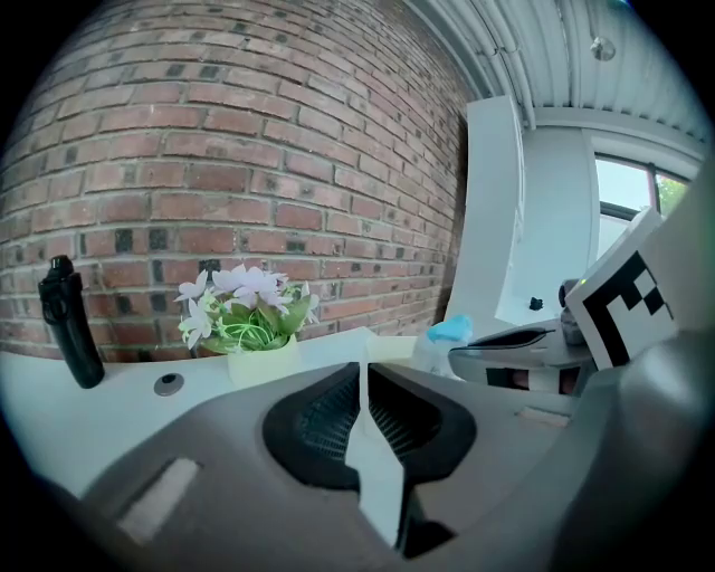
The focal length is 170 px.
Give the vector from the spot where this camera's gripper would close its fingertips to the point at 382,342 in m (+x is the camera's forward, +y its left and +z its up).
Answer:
(0.107, -0.022, -0.025)

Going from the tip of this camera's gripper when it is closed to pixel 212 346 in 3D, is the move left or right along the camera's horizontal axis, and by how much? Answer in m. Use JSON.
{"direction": "left", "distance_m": 0.201}

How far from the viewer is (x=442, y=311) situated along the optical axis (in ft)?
3.221

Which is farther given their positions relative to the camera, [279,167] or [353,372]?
[279,167]

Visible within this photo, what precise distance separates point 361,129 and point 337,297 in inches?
18.44

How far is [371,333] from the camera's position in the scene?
1.547 feet

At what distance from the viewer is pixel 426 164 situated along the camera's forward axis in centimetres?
55.0

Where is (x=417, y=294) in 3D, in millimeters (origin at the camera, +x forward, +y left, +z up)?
(719, -253, -46)

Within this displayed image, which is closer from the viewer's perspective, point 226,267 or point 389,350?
point 389,350

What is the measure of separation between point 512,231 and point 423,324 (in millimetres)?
612

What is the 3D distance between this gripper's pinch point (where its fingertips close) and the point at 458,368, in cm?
9.0

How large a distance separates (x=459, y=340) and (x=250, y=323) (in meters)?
0.253

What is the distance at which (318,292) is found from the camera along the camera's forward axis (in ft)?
1.361

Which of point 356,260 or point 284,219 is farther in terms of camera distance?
point 356,260

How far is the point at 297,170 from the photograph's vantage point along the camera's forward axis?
30.4 centimetres

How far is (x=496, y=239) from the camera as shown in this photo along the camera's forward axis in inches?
24.13

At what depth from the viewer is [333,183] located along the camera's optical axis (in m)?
0.361

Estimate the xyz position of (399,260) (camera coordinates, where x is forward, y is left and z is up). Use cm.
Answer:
(58.3, -14.0, 8.2)

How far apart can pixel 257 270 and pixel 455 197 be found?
93.9cm

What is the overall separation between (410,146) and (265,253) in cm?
57.8

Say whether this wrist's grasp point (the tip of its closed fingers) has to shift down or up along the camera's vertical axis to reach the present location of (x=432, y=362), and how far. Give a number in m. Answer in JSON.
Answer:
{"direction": "down", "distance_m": 0.024}

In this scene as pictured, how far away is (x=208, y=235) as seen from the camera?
0.778 feet

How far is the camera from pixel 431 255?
0.718m

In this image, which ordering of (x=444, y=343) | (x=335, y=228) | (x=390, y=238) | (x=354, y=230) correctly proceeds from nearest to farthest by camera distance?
1. (x=444, y=343)
2. (x=335, y=228)
3. (x=354, y=230)
4. (x=390, y=238)

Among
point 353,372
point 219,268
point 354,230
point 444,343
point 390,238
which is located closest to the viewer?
point 353,372

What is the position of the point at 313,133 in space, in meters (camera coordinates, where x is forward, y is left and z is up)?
(0.294, 0.104, 0.336)

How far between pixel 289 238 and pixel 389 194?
0.328 metres
